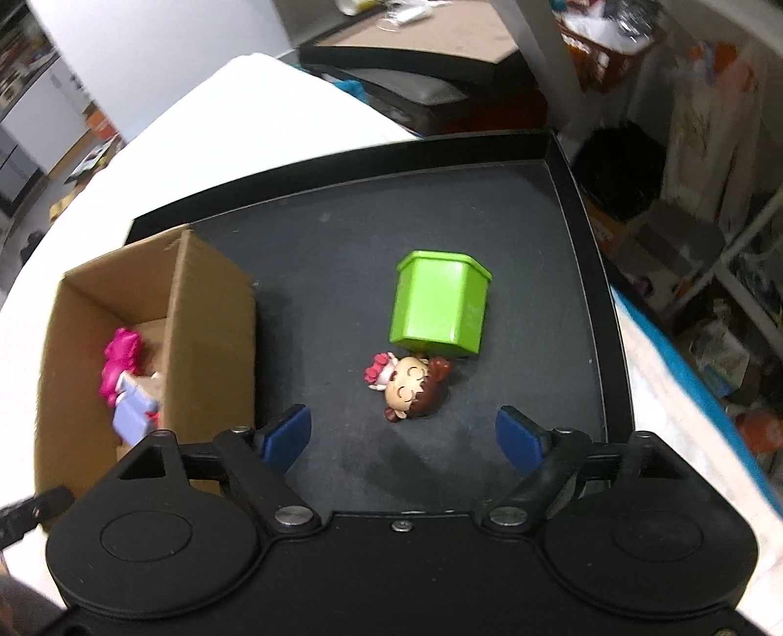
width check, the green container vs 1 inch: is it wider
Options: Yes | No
Yes
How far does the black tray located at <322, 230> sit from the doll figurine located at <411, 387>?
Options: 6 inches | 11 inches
6 inches
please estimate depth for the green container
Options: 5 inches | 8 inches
8 inches
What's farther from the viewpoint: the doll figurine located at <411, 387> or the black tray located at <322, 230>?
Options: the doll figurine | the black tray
the black tray
